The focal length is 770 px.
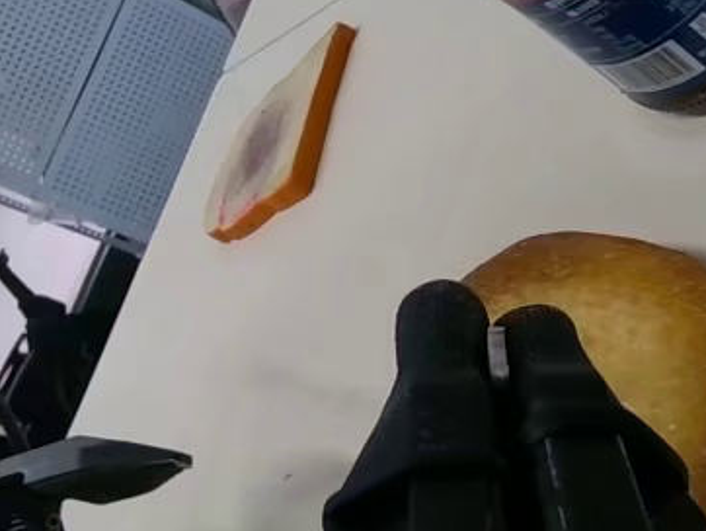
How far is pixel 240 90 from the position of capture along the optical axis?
61.8cm

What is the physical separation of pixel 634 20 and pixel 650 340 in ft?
0.208

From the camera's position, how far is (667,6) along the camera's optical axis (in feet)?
0.479

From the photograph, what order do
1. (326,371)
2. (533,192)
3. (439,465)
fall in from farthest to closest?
1. (326,371)
2. (533,192)
3. (439,465)

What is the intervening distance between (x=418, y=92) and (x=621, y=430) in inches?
10.40

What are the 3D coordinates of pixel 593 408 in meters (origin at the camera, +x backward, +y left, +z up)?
(-0.071, -0.023, -0.014)

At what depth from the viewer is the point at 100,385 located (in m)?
0.635

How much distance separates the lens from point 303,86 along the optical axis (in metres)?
0.421

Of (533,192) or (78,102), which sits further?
(78,102)

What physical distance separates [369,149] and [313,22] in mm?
201

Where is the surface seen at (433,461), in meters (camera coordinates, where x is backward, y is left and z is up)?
(-0.066, -0.007, -0.017)

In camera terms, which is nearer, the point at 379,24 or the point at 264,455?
the point at 264,455

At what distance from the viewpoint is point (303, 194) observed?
38.5cm

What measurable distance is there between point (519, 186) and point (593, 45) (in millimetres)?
69

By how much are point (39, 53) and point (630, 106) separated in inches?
57.54

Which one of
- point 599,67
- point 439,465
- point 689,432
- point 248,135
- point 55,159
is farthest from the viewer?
point 55,159

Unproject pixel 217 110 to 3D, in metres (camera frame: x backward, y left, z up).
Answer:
(-0.663, 0.114, 0.131)

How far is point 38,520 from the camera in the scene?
0.241m

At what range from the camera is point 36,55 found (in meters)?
1.458

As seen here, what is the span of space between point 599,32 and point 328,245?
0.194m

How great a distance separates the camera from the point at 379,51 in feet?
1.246

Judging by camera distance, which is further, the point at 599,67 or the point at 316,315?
the point at 316,315

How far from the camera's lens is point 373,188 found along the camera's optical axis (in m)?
0.320
